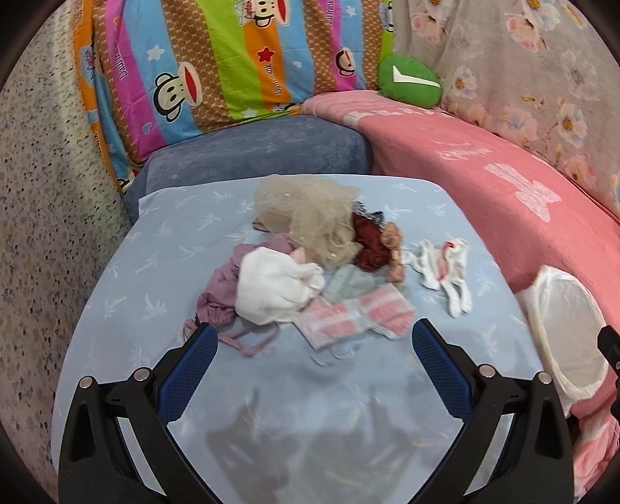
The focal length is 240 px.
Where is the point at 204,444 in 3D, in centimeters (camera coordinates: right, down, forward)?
(-10.3, 17.6, 14.9)

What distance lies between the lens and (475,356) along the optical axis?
0.20 metres

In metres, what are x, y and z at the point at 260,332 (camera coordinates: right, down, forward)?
(-0.058, 0.084, 0.237)

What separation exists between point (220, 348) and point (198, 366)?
15.5 centimetres

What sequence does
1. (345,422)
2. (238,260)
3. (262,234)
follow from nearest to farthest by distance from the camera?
(345,422) < (238,260) < (262,234)

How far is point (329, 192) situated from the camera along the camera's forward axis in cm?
27.3

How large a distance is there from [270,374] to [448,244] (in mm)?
249

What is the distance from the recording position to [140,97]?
1.659ft

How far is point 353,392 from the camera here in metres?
0.19

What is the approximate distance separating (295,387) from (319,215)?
0.600ft

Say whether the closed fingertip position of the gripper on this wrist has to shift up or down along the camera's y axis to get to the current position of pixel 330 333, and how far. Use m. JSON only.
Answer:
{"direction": "down", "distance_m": 0.042}

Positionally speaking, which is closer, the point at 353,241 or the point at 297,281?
the point at 297,281

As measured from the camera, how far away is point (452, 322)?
0.24 m

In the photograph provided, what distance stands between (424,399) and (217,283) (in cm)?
24.3

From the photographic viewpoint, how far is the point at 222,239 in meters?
0.34

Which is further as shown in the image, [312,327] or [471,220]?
[471,220]

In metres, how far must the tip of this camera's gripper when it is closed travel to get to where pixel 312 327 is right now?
0.10

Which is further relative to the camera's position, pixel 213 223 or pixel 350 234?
pixel 213 223

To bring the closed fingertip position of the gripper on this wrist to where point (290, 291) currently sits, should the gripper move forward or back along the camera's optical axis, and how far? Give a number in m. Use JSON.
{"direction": "forward", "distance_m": 0.101}

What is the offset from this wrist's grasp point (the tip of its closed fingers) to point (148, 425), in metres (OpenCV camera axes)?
(-0.046, 0.013, -0.090)

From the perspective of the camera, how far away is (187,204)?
1.401 ft

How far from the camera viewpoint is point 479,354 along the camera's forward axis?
0.20 metres

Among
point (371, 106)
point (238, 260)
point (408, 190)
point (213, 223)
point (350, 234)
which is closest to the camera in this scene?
point (238, 260)

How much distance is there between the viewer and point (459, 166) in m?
0.46

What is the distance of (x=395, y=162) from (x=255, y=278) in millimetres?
584

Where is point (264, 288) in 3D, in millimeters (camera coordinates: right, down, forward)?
(-48, 33, 220)

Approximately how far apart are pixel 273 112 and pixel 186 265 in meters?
0.85
